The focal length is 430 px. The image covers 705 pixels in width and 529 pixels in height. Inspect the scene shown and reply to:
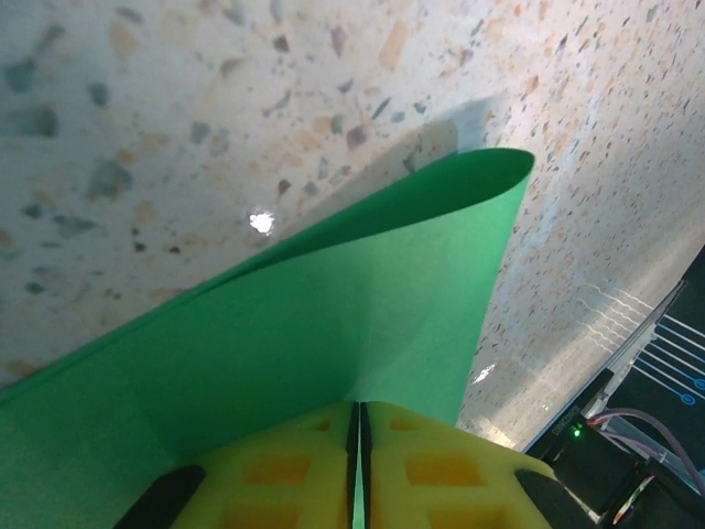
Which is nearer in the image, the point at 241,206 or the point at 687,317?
the point at 241,206

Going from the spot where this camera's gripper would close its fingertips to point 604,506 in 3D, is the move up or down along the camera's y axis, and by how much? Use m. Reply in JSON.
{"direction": "down", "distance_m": 0.181}

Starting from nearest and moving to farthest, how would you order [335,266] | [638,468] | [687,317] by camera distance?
[335,266] < [638,468] < [687,317]

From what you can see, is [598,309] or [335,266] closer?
[335,266]

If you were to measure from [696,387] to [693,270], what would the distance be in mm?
183

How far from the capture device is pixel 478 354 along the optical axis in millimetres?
137

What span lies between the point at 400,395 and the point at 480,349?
45mm

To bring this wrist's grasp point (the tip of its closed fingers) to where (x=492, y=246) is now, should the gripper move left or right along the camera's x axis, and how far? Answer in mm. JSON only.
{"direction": "right", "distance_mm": 27}

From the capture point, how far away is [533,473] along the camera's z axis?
0.060 m

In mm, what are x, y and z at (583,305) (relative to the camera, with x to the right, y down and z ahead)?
(112, 20, 207)

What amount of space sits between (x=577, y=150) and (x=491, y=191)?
46 mm

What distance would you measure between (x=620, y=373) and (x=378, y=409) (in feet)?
2.140

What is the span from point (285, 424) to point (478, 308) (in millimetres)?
53

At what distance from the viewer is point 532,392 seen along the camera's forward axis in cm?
24.0

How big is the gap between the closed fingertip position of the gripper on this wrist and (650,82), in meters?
0.115

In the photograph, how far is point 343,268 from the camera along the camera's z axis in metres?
0.063

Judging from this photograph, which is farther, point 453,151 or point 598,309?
point 598,309

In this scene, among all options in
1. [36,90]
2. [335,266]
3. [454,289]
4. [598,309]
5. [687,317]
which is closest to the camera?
[36,90]

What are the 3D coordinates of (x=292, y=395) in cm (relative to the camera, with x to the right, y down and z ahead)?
(-1.0, 2.2, 7.2)

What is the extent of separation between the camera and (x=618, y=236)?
18.2cm

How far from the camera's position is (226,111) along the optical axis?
0.042 metres

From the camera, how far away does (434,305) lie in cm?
8.7

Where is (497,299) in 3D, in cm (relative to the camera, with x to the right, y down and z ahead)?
(4.1, 1.0, 12.1)

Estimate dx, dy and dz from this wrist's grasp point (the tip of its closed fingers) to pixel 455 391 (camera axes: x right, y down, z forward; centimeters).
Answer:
(2.9, 0.4, 3.4)

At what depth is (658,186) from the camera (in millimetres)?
182

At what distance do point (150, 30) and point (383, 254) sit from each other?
0.042 meters

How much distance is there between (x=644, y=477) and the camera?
14.36 inches
